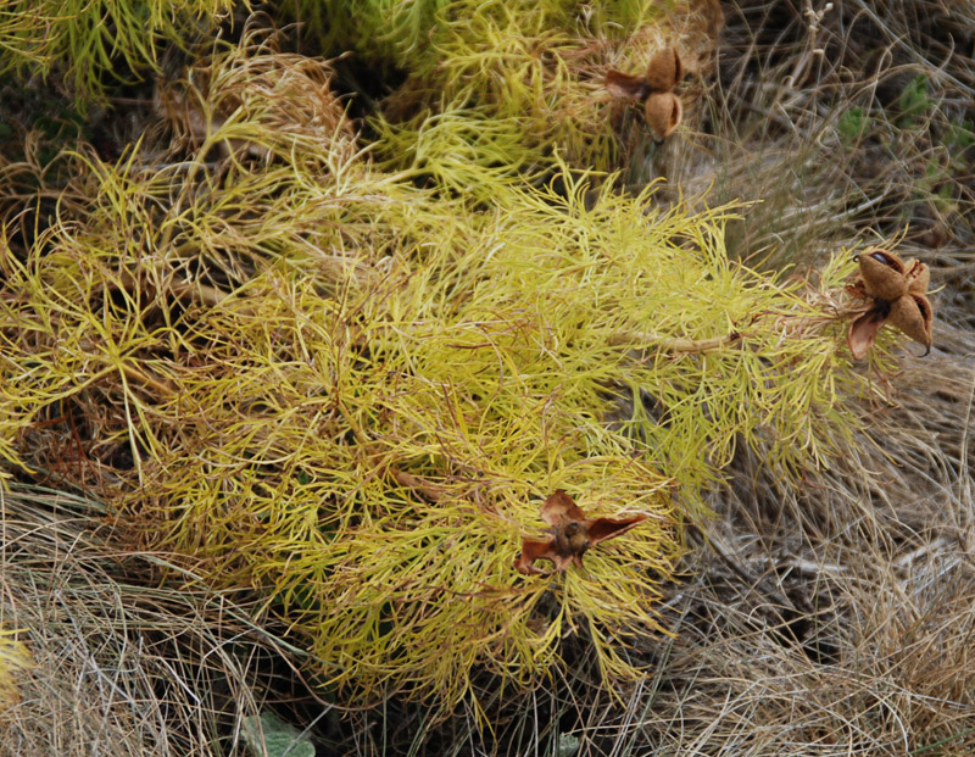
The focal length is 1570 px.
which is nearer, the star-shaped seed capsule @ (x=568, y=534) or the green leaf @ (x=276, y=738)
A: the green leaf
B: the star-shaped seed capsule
B

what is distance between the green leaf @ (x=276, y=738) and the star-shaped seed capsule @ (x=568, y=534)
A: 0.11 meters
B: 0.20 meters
B

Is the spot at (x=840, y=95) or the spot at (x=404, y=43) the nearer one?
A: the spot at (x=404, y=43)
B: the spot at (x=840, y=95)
A

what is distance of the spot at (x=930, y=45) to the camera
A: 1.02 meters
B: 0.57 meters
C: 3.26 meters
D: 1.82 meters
A

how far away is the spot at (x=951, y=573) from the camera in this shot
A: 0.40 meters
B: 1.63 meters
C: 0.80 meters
C

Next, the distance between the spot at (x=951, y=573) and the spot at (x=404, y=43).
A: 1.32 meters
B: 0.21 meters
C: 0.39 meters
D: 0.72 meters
C

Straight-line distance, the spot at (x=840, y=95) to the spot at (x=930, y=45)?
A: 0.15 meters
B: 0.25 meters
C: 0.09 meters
C

